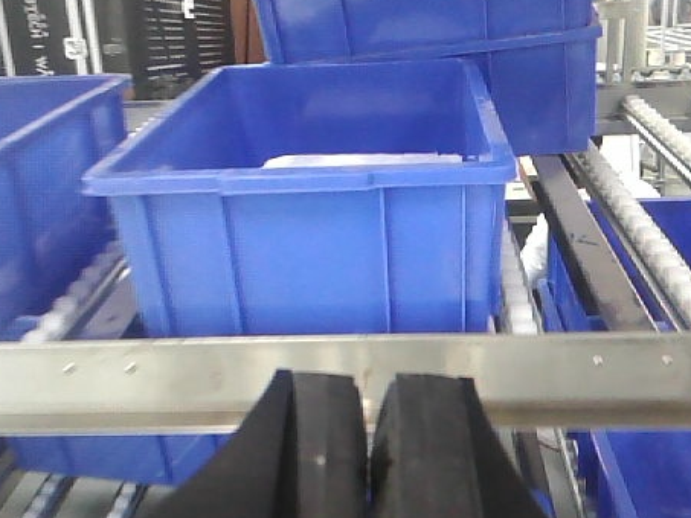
- From the camera, how far is the blue crate at (305, 218), in cm?
- 62.8 cm
- How far does the camera sit from the point at (330, 279), in cm?
- 65.2 cm
- Which one is deeper in the image, the point at (398, 412) or the point at (109, 384)?
- the point at (109, 384)
